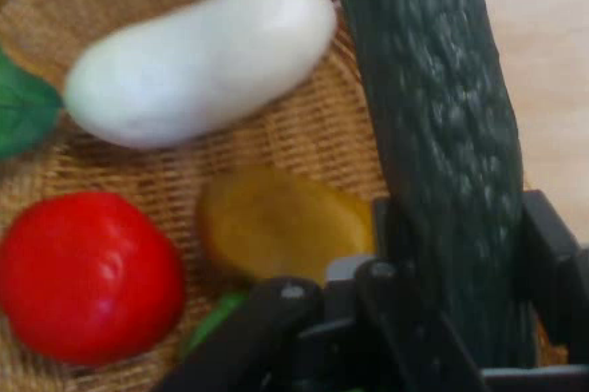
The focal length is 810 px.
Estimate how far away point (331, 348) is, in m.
0.133
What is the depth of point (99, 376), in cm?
37.0
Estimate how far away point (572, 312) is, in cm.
13.2
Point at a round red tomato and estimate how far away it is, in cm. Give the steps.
Location: (87, 278)
Opposite edges: (68, 195), (110, 363)
Size in the image = √((110 − 68)² + (363 − 195)²) = 173 px
Real size ≈ 7.1 cm
Distance from the camera = focal length × real size ÷ size in the image = 810 × 7.1 ÷ 173 = 33.2 cm
